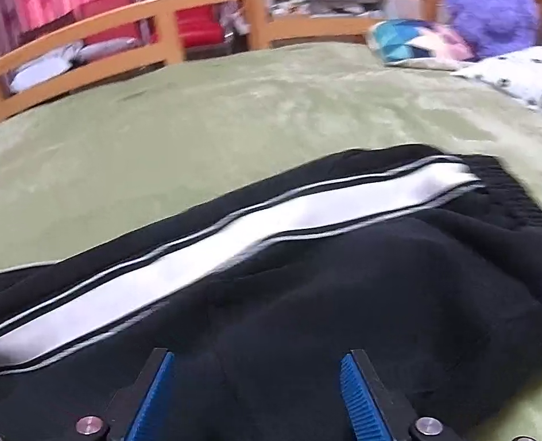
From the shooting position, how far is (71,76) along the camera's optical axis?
947 millimetres

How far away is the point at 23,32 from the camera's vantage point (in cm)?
172.9

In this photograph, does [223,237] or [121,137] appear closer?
[223,237]

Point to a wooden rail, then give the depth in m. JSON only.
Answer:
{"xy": [169, 33], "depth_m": 0.955}

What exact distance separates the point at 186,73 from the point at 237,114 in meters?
0.409

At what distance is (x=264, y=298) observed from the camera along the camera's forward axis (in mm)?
227

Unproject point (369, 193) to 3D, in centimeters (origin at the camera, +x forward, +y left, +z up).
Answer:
(28.8, -8.1, 2.4)

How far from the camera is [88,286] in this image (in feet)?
0.771

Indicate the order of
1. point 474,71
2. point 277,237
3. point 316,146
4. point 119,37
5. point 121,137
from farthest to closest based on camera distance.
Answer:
1. point 119,37
2. point 474,71
3. point 121,137
4. point 316,146
5. point 277,237

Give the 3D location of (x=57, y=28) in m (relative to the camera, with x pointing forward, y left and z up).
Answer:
(1.781, 1.359, 1.316)

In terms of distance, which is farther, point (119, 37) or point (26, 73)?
point (119, 37)

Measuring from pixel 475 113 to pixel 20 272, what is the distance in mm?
738

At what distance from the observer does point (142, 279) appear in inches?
9.60

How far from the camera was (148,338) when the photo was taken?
21.2 centimetres

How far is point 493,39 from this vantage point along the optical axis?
860mm

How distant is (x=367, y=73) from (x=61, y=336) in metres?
0.837

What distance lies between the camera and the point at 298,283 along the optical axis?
231mm

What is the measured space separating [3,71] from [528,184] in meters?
1.362
